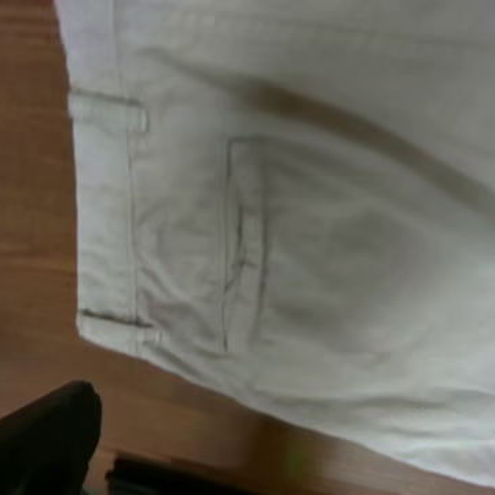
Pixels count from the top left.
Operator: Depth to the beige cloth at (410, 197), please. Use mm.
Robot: 225 mm.
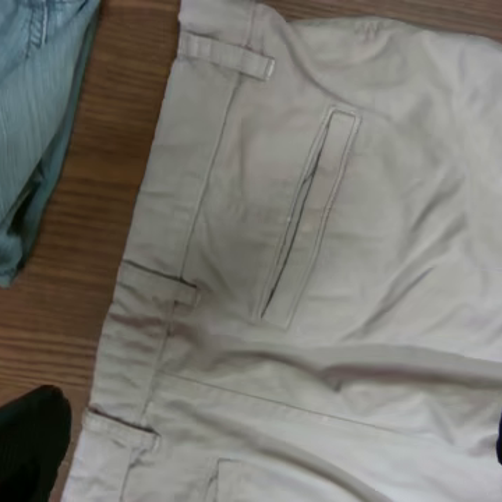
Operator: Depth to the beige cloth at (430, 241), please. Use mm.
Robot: 296 mm.
